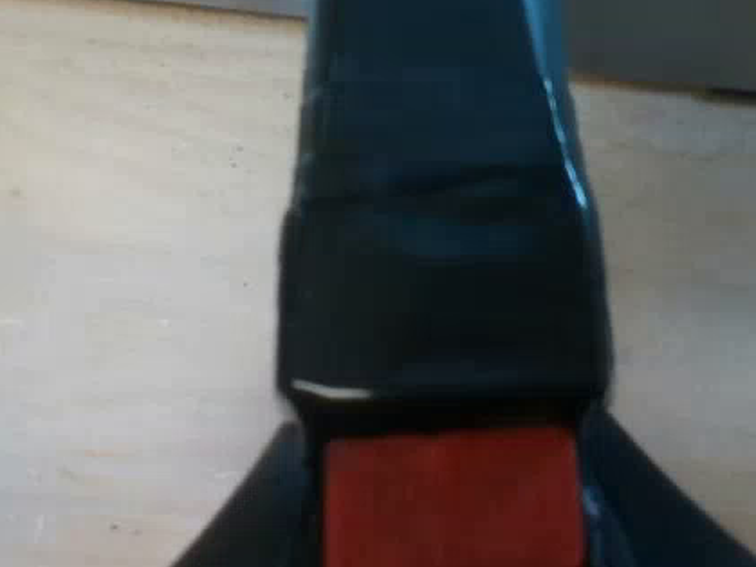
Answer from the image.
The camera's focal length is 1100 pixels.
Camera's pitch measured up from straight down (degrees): 9
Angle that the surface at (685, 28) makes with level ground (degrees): 70
